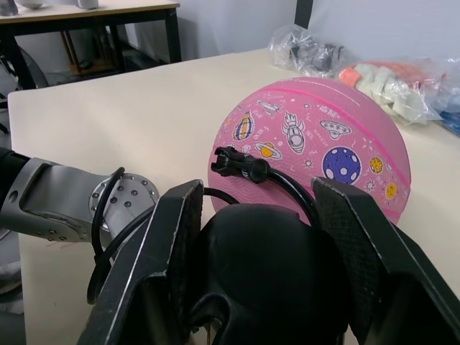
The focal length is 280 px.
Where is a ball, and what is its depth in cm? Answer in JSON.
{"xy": [312, 126], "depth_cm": 19.4}
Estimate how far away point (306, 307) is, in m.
0.061
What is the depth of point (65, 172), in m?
0.238
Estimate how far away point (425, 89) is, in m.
0.511
